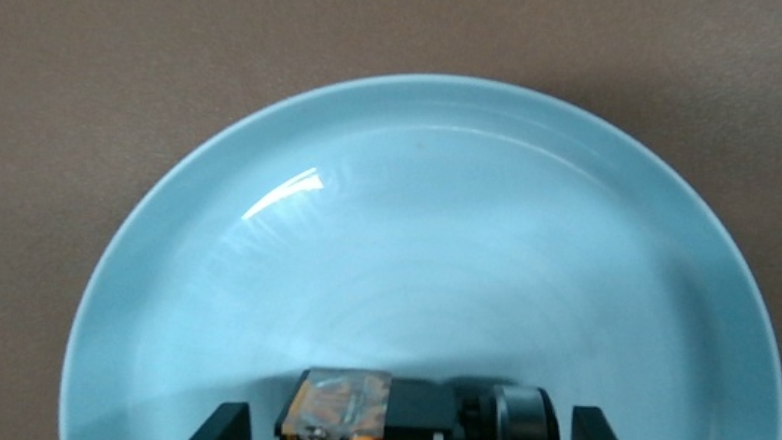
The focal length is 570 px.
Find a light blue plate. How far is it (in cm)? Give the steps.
Position in the image: (430, 225)
Edge pixels: (74, 323), (769, 323)
Apparent size = 769 - 74 = 695 px
Physical size ≈ 17.4 cm
Depth = focal length × physical size / apparent size = 570 × 17.4 / 695 = 14.3 cm
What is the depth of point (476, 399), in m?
0.147
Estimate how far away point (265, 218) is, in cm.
14.9
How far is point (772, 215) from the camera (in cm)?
16.1
